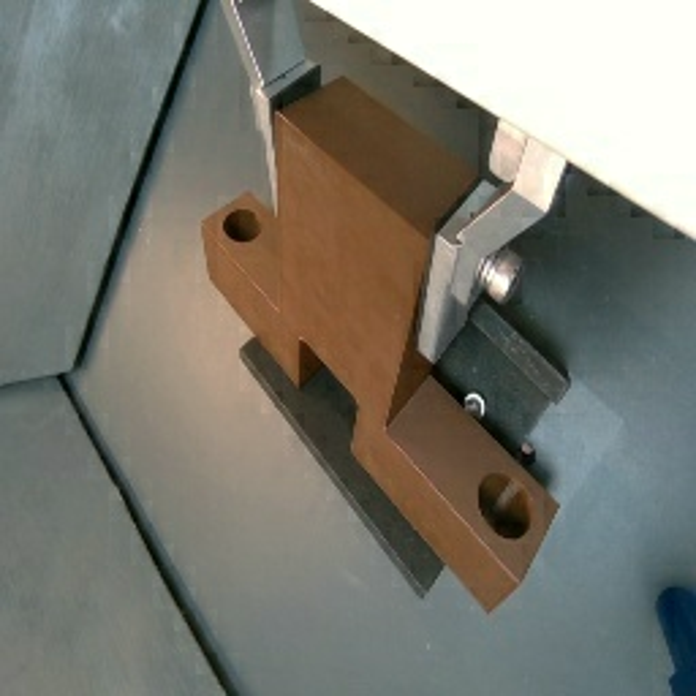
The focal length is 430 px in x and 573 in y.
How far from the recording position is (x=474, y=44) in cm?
7.3

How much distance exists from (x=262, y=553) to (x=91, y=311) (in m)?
0.192

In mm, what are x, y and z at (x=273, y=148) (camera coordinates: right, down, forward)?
(-22, -50, 140)

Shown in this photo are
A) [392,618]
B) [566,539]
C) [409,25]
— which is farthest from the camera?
[392,618]

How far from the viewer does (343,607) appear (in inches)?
8.98

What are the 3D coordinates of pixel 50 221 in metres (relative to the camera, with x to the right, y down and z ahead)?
(-0.202, -0.066, 0.292)

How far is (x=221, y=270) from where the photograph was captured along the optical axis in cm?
20.8

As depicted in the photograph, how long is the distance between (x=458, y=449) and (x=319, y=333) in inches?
2.44

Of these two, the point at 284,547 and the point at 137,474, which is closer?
the point at 284,547

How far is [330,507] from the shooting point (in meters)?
0.231

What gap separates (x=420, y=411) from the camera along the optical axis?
16.6 cm

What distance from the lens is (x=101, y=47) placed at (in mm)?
264

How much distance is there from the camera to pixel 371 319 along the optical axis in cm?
13.8

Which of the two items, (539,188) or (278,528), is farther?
(278,528)

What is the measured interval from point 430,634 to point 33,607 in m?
0.252

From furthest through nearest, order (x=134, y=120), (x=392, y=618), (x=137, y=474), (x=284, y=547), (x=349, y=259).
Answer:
(x=137, y=474), (x=134, y=120), (x=284, y=547), (x=392, y=618), (x=349, y=259)

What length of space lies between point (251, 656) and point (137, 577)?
90 mm

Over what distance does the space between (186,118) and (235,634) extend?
252 mm

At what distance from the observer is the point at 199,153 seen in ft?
0.897

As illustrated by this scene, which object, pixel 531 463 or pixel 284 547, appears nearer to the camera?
pixel 531 463

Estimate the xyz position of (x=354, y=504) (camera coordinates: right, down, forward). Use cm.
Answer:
(0.6, 5.1, 18.4)

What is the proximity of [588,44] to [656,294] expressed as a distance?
0.440ft

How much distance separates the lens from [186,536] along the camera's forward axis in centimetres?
28.3
